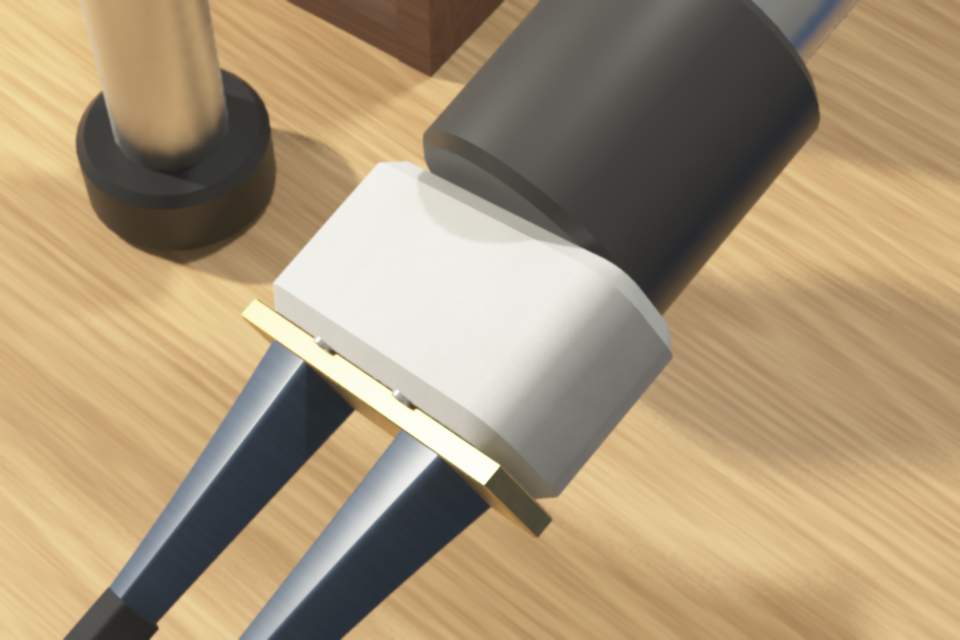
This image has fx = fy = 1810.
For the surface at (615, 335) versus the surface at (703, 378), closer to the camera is the surface at (615, 335).
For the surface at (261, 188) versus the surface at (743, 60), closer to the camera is the surface at (743, 60).
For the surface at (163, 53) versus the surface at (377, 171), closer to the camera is the surface at (377, 171).
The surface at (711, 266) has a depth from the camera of 739 millimeters.
